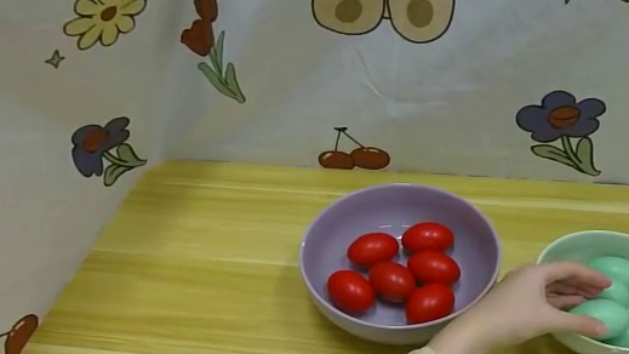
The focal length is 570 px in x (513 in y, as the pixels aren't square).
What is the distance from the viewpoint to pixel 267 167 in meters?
0.82

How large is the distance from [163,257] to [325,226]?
0.775ft

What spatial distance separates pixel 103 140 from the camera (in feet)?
2.41

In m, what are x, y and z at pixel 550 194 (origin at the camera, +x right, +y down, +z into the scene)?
(0.309, 0.025, 0.712)

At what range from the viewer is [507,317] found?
435 mm

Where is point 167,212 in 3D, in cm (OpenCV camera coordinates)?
(-19.2, 5.3, 78.0)

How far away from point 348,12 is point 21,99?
0.33 meters

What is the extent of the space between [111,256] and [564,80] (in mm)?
579

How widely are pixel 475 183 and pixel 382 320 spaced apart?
0.27m

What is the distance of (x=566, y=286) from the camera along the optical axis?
1.617 feet

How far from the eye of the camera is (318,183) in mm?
785

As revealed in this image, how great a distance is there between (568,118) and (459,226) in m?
0.20

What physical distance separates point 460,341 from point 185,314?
343 millimetres

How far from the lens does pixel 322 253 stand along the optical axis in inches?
23.71

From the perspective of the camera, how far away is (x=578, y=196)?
704 mm

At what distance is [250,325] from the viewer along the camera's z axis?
62.5 centimetres

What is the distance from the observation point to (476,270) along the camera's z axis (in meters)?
0.59

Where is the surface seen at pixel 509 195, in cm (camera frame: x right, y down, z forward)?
(25.9, 2.7, 72.8)
